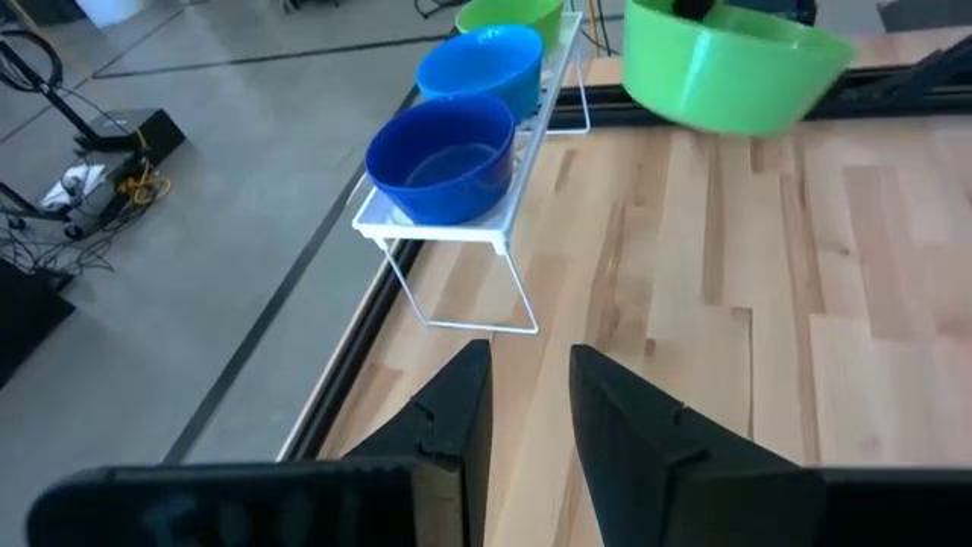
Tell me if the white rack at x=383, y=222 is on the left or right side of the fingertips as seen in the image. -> Left
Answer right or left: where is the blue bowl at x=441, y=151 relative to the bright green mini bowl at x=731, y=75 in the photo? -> Left
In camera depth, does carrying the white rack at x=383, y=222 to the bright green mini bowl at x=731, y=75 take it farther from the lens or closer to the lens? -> Closer
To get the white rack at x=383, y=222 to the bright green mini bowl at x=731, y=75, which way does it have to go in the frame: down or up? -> Up
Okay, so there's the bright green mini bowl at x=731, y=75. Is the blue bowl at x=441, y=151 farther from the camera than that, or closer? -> Farther
